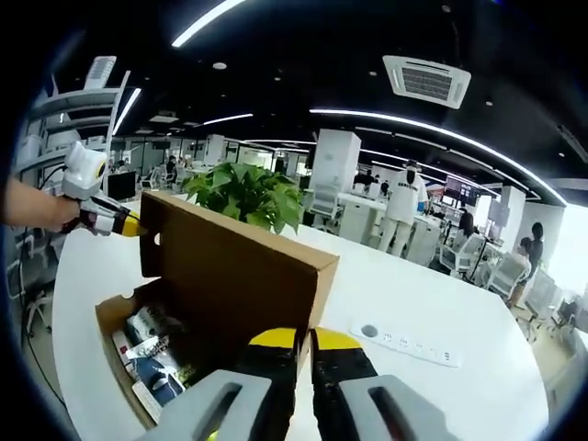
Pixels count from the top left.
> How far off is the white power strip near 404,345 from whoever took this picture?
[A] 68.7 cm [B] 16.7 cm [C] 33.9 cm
C
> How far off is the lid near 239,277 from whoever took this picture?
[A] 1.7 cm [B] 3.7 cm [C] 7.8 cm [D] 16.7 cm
D
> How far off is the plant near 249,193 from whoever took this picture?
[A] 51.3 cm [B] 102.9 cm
A
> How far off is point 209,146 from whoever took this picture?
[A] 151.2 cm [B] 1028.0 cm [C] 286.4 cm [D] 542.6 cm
D
